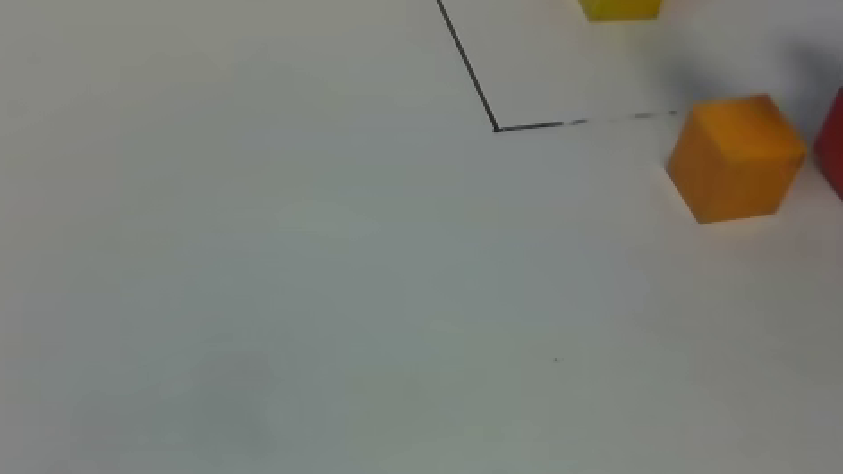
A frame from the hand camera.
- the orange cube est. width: 6.4cm
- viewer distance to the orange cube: 48.1cm
